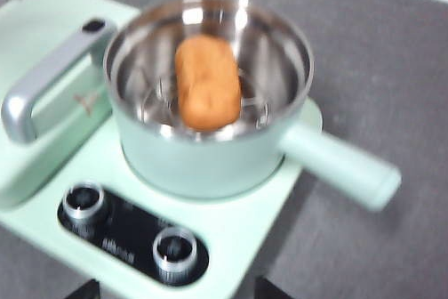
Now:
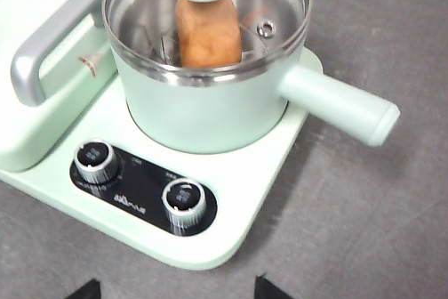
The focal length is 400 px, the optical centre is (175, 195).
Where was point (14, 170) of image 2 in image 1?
[0, 206]
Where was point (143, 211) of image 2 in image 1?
[132, 257]
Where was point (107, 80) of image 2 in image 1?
[101, 120]
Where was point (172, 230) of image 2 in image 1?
[160, 280]
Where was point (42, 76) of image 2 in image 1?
[34, 115]
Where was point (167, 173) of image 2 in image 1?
[159, 222]
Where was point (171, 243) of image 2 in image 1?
[158, 295]
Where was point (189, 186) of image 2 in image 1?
[181, 237]
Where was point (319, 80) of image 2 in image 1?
[319, 139]
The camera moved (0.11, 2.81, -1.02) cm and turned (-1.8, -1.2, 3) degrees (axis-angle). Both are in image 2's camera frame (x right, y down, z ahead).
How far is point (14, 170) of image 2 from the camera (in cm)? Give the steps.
In image 1: (0, 206)
Lens distortion: small
Corrected for the turn = (0, 206) rotated by (1.8, 1.2, -3) degrees = (10, 202)
Shift in y = 202 − 170 = 32 px
Pixels from centre = 202 − 195 = 7 px
Depth = (focal length × move down − pixels from centre × move ahead) ÷ shift = (400 × 2.81 − 7 × (-1.02)) ÷ 32 = (1124 − (-7.14)) ÷ 32 = 1131.14 ÷ 32 = 35.3 cm
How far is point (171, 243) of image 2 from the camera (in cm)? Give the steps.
In image 1: (158, 295)
Lens distortion: small
Corrected for the turn = (158, 295) rotated by (1.8, 1.2, -3) degrees = (171, 282)
Shift in y = 282 − 243 = 39 px
Pixels from centre = 282 − 195 = 87 px
Depth = (focal length × move down − pixels from centre × move ahead) ÷ shift = (400 × 2.81 − 87 × (-1.02)) ÷ 39 = (1124 − (-88.74)) ÷ 39 = 1212.74 ÷ 39 = 31.1 cm
